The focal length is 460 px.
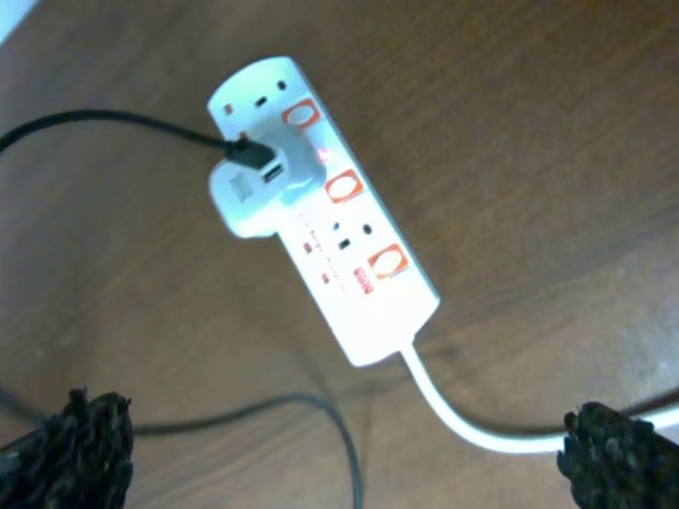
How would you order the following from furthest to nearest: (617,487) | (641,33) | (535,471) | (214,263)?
(214,263) > (535,471) > (641,33) > (617,487)

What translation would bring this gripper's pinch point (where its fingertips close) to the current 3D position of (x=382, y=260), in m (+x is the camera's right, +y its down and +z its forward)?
(0.023, -0.031, 0.188)

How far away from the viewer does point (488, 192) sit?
28.3 centimetres

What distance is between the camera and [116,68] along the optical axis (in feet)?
1.242

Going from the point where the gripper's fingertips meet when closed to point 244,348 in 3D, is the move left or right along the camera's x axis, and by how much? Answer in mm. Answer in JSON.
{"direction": "left", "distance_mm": 74}

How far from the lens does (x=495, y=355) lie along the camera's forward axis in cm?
28.5

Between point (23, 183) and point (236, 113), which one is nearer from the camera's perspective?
point (236, 113)

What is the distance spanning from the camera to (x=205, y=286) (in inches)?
13.94

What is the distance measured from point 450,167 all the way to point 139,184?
24.6 centimetres

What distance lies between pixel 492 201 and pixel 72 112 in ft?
1.156

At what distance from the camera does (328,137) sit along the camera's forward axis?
0.962 feet

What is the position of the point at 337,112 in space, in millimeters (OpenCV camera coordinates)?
(-1, -97, 315)

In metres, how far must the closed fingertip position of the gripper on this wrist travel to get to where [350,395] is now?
0.232

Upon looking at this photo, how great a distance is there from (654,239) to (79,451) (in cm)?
28.6

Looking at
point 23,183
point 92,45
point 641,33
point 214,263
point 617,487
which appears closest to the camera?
point 617,487

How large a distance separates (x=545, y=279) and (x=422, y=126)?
123 mm

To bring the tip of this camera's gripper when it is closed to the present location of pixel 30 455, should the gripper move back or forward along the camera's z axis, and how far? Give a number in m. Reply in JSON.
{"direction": "back", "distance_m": 0.026}

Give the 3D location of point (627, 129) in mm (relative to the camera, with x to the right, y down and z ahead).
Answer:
(166, -72, 256)

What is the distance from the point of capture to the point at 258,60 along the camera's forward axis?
1.099 ft

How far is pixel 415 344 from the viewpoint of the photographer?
0.988 feet

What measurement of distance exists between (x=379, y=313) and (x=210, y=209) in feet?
0.513

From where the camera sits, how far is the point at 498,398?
285mm

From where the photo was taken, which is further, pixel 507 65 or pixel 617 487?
pixel 507 65

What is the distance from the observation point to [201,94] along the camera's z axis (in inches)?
13.86

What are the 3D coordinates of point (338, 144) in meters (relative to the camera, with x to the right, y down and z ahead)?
(0.000, -0.070, 0.292)

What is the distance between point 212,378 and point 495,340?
0.691 feet
